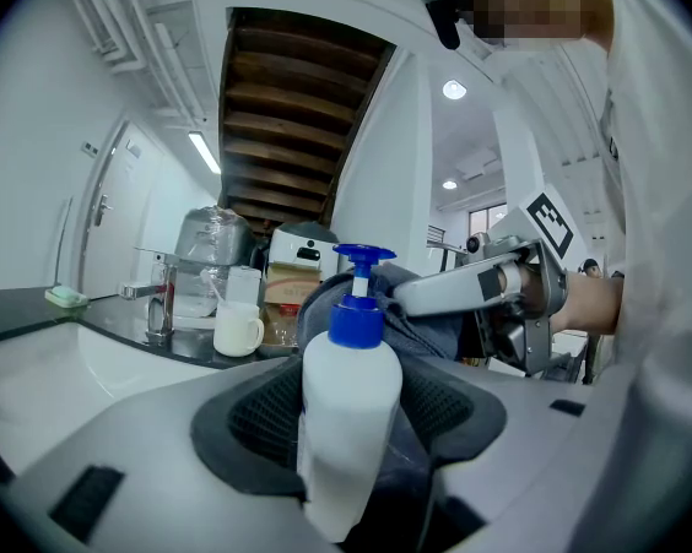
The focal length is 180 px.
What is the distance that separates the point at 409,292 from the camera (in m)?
0.121

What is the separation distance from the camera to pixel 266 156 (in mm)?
1545

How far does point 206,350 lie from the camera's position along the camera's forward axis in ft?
1.001

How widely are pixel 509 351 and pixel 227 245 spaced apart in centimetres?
155.2

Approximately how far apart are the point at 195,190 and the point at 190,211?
9.539 feet

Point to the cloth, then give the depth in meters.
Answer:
(414, 321), 0.122 meters

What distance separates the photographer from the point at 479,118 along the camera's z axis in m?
2.618

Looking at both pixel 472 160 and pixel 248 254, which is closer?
pixel 248 254

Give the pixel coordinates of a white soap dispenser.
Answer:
(349, 426)

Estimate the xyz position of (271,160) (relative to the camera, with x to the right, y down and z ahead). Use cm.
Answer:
(-75.6, -117.0, 160.5)

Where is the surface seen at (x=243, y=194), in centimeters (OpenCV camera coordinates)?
(-121.7, -96.2, 192.0)

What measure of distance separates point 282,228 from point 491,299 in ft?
4.499

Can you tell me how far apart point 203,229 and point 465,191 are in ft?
24.397

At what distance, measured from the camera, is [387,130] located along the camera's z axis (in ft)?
3.636

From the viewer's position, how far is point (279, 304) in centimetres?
99.9

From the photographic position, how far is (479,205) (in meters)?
5.812

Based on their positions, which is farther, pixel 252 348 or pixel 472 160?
pixel 472 160

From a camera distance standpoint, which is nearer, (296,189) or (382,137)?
(382,137)

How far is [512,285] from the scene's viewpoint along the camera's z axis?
0.360ft
